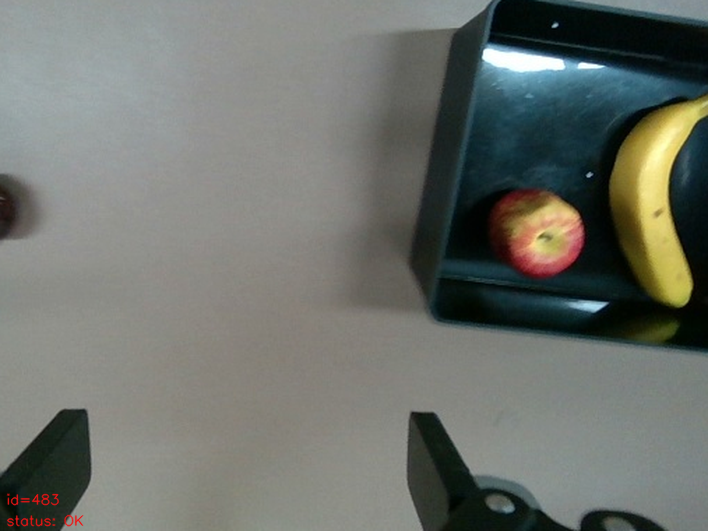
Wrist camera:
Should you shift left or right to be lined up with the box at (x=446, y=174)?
right
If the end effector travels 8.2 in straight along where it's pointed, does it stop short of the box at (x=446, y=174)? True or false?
True
